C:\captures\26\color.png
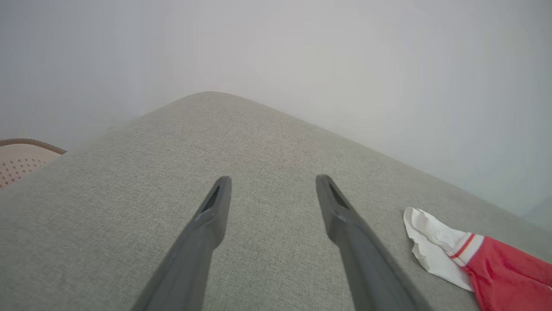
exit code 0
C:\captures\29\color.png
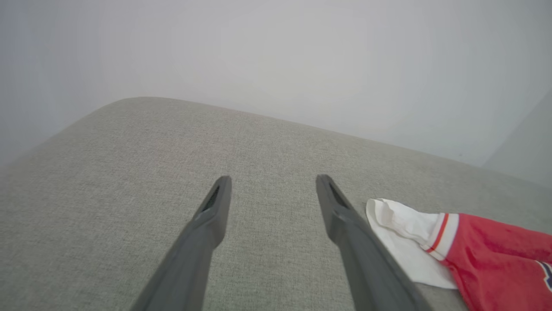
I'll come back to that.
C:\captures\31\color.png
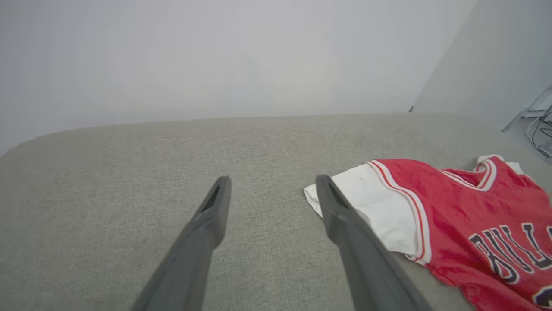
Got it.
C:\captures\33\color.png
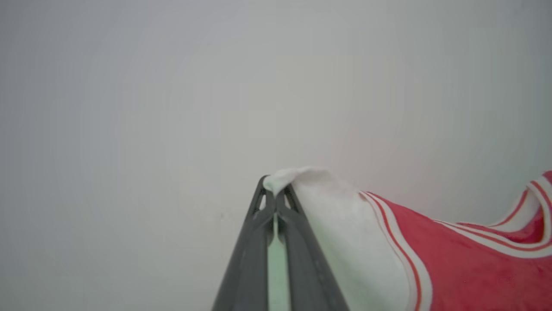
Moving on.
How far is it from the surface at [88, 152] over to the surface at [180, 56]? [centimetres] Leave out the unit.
19.9
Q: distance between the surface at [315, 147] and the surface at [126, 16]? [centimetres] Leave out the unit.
36.3
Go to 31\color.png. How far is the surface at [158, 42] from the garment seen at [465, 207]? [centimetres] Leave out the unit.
56.8
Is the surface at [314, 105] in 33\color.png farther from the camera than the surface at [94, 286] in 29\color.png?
yes
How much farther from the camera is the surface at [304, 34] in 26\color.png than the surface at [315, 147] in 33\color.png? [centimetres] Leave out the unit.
21.7
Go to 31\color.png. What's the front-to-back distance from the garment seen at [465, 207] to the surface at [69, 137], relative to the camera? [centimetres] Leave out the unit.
5.4
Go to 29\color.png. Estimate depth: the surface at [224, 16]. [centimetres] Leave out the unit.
45.0
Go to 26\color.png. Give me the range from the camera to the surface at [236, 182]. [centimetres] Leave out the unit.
25.2
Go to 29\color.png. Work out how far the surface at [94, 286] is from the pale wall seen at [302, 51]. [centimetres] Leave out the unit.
52.9
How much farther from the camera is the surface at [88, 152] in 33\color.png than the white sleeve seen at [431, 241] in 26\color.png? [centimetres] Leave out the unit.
4.0
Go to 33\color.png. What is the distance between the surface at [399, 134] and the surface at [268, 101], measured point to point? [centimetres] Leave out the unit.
21.7
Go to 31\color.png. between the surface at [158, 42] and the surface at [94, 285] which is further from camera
surface at [158, 42]
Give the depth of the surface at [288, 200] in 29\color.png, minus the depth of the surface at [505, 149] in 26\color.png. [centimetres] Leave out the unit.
-32.4
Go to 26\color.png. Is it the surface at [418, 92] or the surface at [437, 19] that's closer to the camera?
surface at [437, 19]
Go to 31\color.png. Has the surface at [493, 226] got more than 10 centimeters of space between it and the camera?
yes
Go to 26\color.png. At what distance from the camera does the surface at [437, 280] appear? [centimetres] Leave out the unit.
22.4
